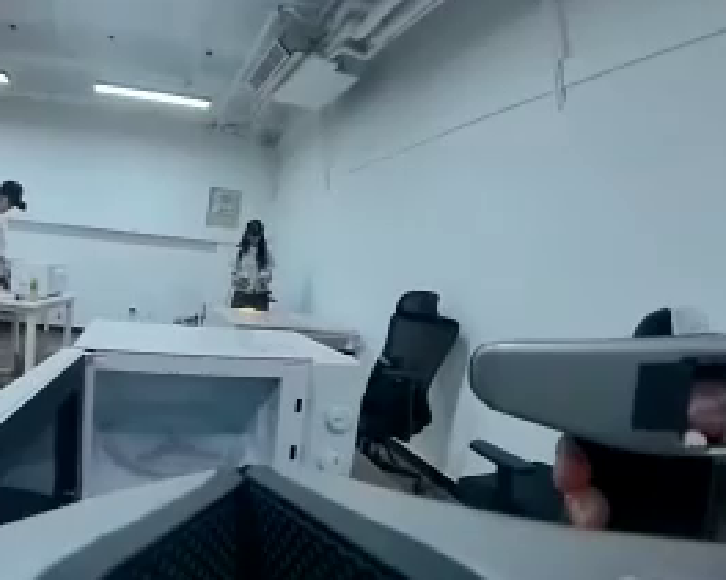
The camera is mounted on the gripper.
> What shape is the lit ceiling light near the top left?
It is a long, thin bar.
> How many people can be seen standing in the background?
Two people are standing in the background.
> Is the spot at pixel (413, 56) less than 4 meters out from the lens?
yes
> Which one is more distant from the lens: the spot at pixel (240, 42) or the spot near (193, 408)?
the spot at pixel (240, 42)
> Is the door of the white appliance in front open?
Yes, it's open.
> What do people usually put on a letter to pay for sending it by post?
A postage stamp
